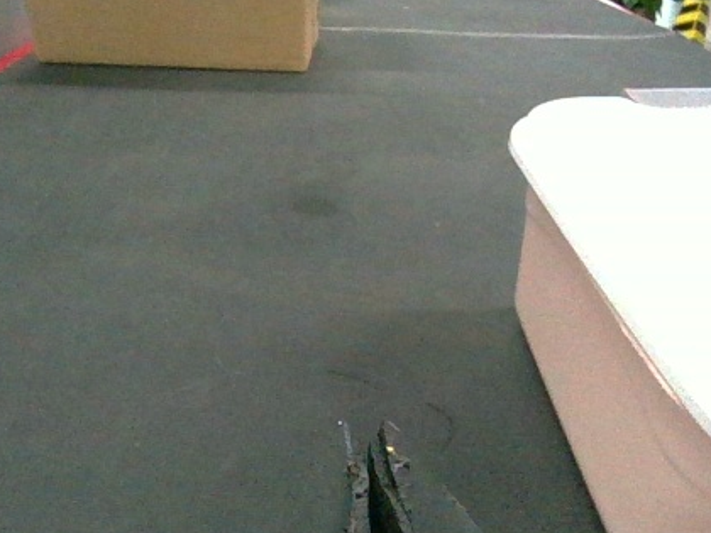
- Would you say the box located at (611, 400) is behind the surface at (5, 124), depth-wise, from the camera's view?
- No.
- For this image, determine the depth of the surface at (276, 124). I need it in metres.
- About 0.906 metres.
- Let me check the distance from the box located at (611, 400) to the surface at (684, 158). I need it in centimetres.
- About 14.2 centimetres.
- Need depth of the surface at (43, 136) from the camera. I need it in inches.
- About 32.9 inches.
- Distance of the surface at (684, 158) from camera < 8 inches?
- No.
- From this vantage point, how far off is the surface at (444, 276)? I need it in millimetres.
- About 576 millimetres.
